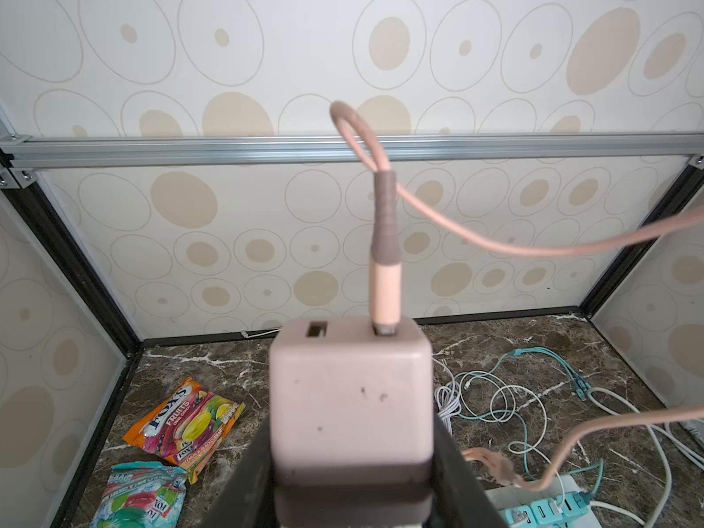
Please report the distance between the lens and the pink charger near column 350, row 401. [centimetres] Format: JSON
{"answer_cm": 7.1}

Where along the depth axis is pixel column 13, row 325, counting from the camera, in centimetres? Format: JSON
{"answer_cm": 44.2}

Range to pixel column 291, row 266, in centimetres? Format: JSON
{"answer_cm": 64.2}

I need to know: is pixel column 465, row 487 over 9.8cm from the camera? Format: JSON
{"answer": false}

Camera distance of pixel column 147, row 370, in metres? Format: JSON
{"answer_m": 0.626}

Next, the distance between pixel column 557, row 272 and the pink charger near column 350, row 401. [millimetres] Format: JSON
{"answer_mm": 873}

